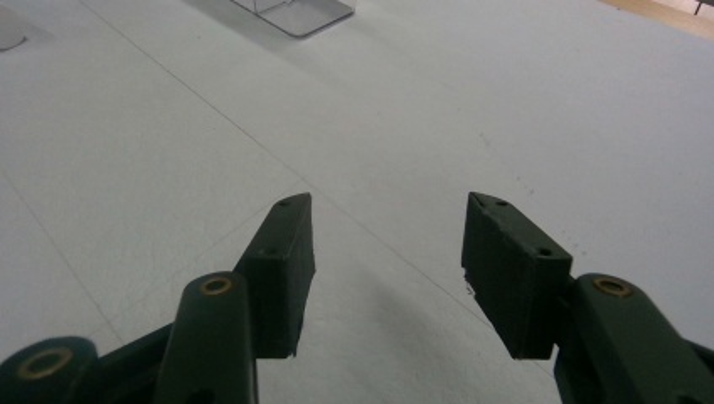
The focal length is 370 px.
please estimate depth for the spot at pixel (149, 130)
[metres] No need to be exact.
I'd say 0.18 metres.

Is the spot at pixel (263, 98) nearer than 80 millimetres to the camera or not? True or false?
false

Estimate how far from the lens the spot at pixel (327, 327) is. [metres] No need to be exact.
It's roughly 0.13 metres from the lens.

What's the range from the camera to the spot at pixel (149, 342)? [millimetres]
62 millimetres from the camera.

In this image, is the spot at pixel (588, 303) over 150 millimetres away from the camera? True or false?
false

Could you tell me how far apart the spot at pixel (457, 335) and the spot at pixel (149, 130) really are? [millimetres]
Around 173 millimetres, point to point.

